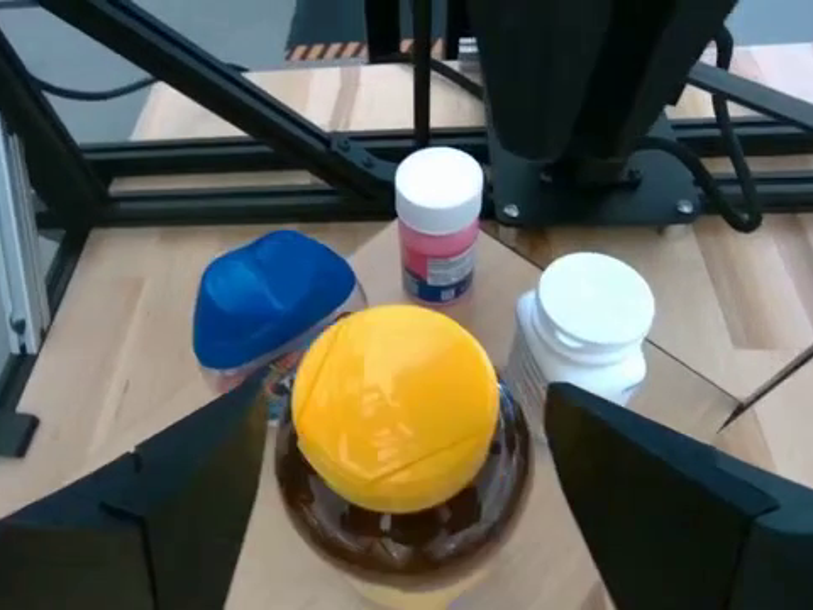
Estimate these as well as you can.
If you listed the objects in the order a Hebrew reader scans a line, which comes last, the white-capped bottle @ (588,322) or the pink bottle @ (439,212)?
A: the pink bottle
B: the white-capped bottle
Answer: A
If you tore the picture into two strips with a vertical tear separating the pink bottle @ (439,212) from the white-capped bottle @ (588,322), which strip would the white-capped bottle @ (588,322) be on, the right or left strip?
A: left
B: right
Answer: B
